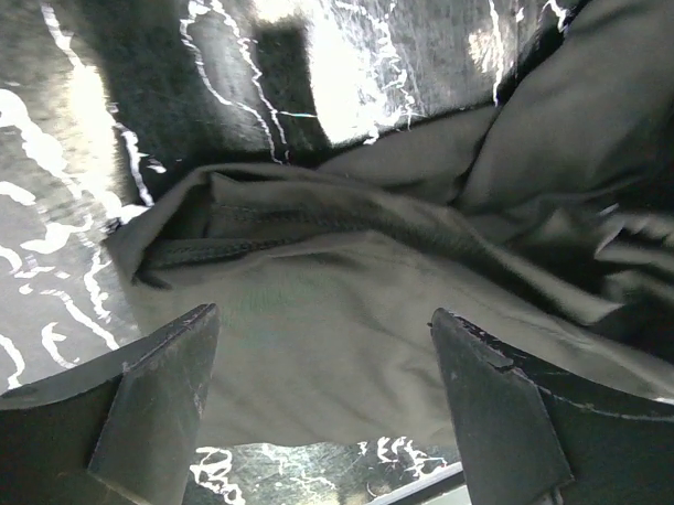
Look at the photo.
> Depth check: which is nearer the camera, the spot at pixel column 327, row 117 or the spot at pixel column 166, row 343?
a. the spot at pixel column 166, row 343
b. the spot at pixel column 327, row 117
a
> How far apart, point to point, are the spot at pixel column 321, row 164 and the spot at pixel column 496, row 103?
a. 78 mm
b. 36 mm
a
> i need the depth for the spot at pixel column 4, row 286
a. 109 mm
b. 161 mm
b
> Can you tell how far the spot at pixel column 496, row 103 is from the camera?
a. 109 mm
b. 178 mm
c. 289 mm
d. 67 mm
b
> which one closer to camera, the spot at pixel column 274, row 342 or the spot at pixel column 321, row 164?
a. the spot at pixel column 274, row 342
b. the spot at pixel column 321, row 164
b
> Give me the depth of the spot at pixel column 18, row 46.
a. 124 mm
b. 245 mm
a
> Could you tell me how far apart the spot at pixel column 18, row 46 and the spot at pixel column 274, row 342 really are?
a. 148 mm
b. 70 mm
a
